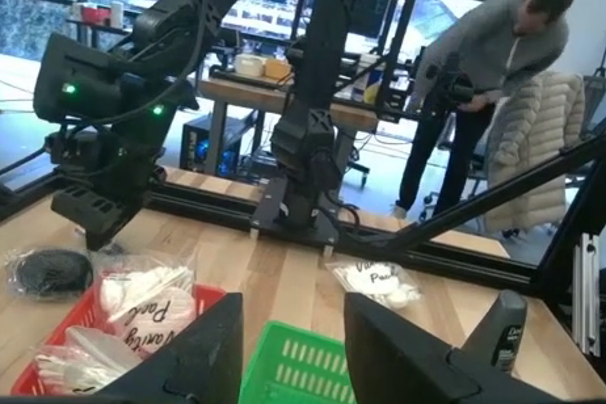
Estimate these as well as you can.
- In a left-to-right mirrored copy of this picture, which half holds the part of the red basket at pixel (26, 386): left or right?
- Right.
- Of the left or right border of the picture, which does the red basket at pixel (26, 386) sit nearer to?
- Left.
